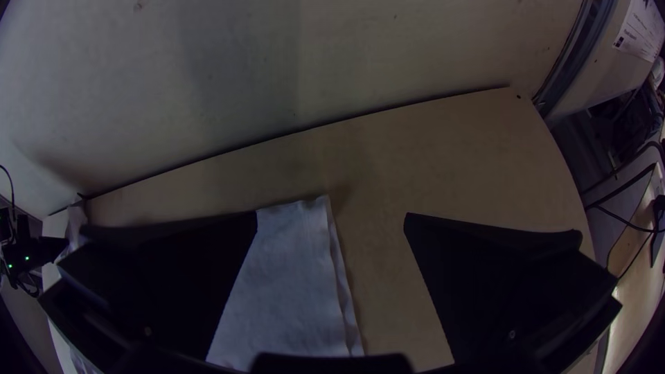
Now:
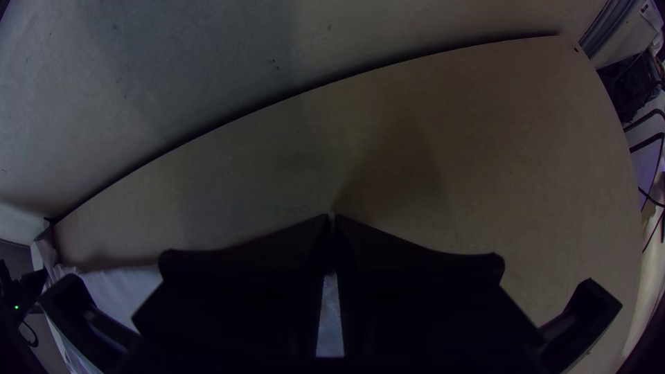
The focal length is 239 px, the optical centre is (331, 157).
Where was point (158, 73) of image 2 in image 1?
[227, 106]
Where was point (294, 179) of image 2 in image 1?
[296, 175]
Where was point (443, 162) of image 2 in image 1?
[380, 171]
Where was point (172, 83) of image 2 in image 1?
[233, 113]
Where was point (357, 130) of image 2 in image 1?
[334, 152]
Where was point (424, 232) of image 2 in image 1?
[364, 208]
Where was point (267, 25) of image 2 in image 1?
[290, 91]
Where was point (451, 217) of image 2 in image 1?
[382, 202]
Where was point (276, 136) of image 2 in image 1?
[289, 151]
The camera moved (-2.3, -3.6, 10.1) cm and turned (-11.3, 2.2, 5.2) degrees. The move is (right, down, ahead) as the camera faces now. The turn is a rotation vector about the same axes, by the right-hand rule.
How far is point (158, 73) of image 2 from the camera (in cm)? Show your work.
In image 1: (227, 106)
Lens distortion: too large to triangulate
Depth ≈ 9.9 cm
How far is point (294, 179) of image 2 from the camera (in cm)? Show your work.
In image 1: (296, 175)
Lens distortion: small
With the camera's turn undone = (296, 175) rotated by (11.3, -2.2, -5.2) degrees = (286, 131)
Shift in y = 131 - 179 = -48 px
Pixels from centre = 131 - 157 = -26 px
Depth = (focal length * move down - pixels from centre * move ahead) / shift = (239 * (-3.6) - (-26) * 10.1) / (-48) = (-860.4 - (-262.6)) / (-48) = -597.8 / (-48) = 12.5 cm
